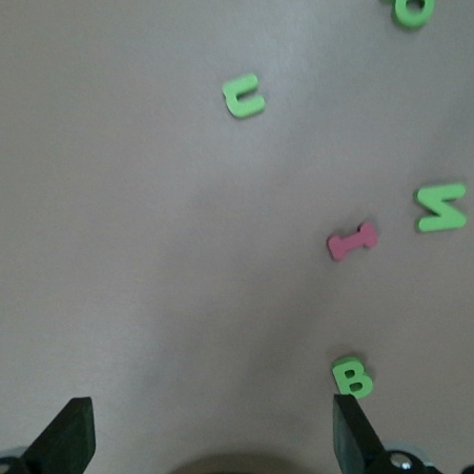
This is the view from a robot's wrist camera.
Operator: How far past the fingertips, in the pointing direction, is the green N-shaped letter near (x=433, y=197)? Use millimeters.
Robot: 118 millimeters.
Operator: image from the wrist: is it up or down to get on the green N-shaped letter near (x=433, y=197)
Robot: Up.
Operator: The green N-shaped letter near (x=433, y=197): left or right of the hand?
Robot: Right.
